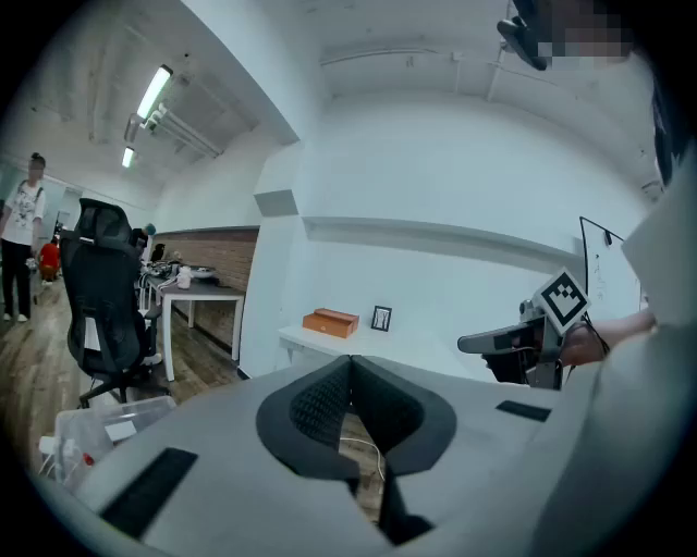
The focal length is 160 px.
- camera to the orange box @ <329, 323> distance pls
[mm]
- It's 800 mm away.
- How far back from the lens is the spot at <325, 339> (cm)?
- 71.3 cm or so.
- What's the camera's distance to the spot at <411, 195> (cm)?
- 106.5 cm or so.
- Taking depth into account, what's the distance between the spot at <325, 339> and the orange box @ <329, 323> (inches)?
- Close to 4.0 in.
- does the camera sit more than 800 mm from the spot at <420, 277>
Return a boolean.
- true
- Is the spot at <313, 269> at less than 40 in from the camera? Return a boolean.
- false
